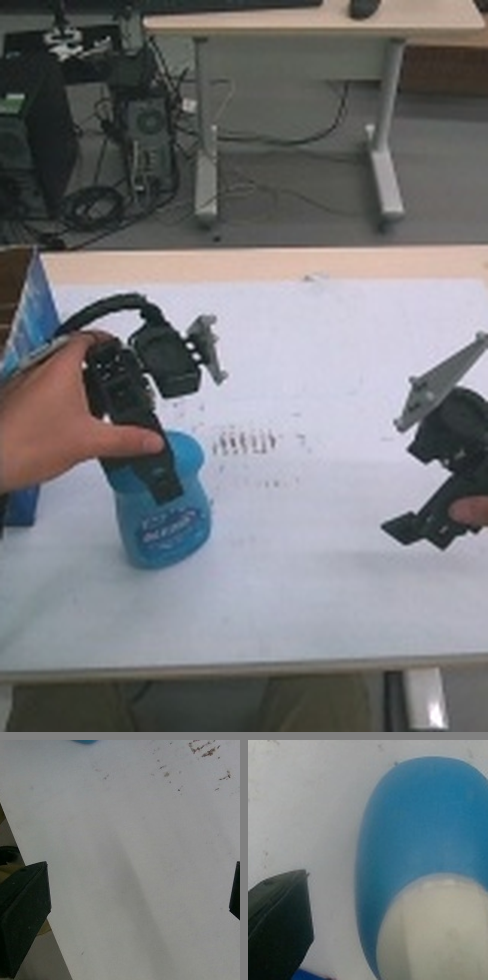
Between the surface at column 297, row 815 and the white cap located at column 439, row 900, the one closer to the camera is the white cap located at column 439, row 900.
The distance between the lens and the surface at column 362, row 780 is 25.0 centimetres.
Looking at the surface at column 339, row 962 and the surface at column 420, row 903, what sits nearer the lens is the surface at column 420, row 903.
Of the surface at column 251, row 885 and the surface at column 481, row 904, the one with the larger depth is the surface at column 251, row 885.
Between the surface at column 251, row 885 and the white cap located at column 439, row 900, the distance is 23.4 centimetres.
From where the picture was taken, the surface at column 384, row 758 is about 24.4 centimetres away.
